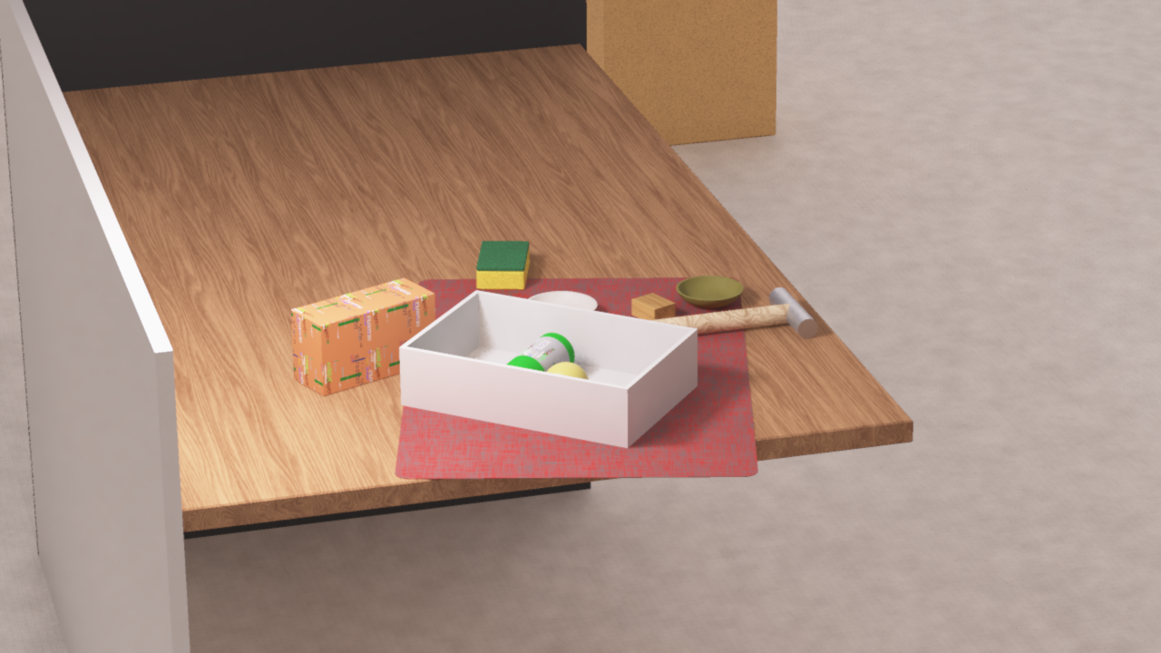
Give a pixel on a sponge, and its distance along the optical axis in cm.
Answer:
[502, 265], 461.9 cm

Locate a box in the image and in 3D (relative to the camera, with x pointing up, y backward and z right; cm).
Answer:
[357,335], at (-1.0, -431.7, -26.9)

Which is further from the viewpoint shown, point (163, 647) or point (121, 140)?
point (121, 140)

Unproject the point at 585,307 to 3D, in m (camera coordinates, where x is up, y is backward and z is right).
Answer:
(0.025, -4.544, 0.006)

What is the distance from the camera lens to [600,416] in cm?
416.7

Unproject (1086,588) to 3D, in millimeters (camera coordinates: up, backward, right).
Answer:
(-404, -5521, 782)

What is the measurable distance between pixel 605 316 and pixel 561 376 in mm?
196

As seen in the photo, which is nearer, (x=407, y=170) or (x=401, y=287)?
(x=401, y=287)

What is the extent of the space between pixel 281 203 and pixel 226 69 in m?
0.57

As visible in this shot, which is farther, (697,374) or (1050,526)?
(1050,526)

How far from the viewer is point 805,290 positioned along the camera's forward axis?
6664 millimetres

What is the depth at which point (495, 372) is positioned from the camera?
4210 mm

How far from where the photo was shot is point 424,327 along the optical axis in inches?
172.33

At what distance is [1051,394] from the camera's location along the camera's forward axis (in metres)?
6.21

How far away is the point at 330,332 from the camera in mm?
4290

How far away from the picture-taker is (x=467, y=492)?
411.3cm

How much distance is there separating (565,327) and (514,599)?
3.940 feet

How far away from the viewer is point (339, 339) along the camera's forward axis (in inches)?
169.38

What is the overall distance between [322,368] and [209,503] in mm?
320
